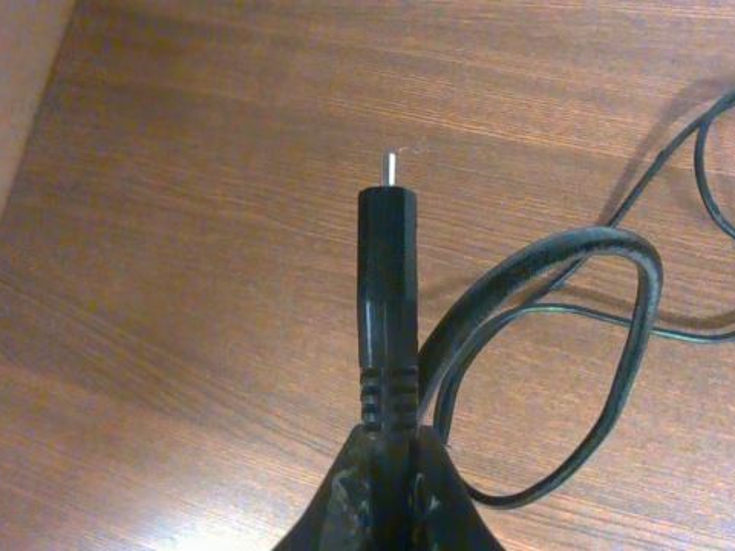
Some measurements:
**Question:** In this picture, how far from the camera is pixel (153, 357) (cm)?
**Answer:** ~43.1 centimeters

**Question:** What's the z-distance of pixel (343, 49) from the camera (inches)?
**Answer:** ~17.0 inches

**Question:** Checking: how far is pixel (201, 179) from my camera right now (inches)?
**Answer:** ~17.7 inches

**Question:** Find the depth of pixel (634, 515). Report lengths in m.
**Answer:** ~0.313 meters

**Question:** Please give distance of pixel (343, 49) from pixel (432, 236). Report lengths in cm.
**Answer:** ~18.7 centimeters

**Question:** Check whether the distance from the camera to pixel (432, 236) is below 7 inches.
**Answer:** no

